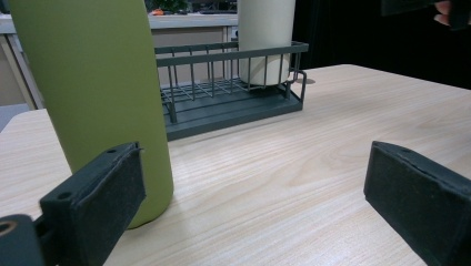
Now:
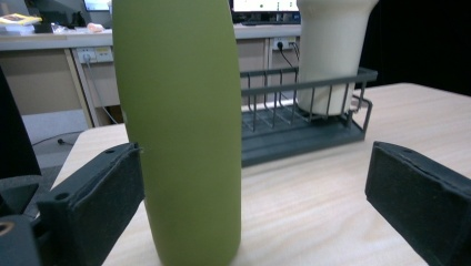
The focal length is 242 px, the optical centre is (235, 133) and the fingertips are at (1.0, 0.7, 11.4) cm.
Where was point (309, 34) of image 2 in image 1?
[244, 5]
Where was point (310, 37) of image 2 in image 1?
[245, 8]
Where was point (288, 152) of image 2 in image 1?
[229, 121]
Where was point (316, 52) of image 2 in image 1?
[250, 24]
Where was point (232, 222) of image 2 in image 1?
[165, 179]
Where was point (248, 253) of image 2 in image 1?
[181, 205]
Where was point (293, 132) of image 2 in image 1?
[235, 103]
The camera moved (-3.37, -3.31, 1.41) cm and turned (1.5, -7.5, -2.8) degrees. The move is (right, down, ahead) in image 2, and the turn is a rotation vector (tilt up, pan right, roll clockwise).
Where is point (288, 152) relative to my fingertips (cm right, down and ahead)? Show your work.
Same point in image 1: (229, 121)
Lens distortion: small
Corrected for the turn = (229, 121) rotated by (-1.5, 7.5, 2.8) degrees = (261, 128)
Disparity in x = 261 − 288 = -27 px
Pixels from centre = 261 − 235 = 26 px
Depth = (focal length × move right − pixels from centre × move ahead) / disparity = (242 × (-3.37) − 26 × 1.41) / (-27) = (-815.54 − 36.66) / (-27) = -852.2 / (-27) = 31.6 cm
Right of the camera = (x − centre x) × depth / focal length = (288 − 235) × 31.6 / 242 = 6.9 cm
Down from the camera = (y − centre y) × depth / focal length = (152 − 133) × 31.6 / 242 = 2.5 cm
From the fingertips = (right, down, depth) − fingertips = (6.9, 2.5, 31.6) − (1.0, 0.7, 11.4) = (5.9, 1.8, 20.2) cm
Between the fingers? no
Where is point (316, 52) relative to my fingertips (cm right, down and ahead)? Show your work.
Same point in image 1: (250, 24)
Lens distortion: small
Corrected for the turn = (250, 24) rotated by (-1.5, 7.5, 2.8) degrees = (287, 31)
Disparity in x = 287 − 316 = -29 px
Pixels from centre = 287 − 235 = 52 px
Depth = (focal length × move right − pixels from centre × move ahead) / disparity = (242 × (-3.37) − 52 × 1.41) / (-29) = (-815.54 − 73.32) / (-29) = -888.86 / (-29) = 30.7 cm
Right of the camera = (x − centre x) × depth / focal length = (316 − 235) × 30.7 / 242 = 10.3 cm
Down from the camera = (y − centre y) × depth / focal length = (52 − 133) × 30.7 / 242 = -10.3 cm
From the fingertips = (right, down, depth) − fingertips = (10.3, -10.3, 30.7) − (1.0, 0.7, 11.4) = (9.3, -11.0, 19.3) cm
Between the fingers? no
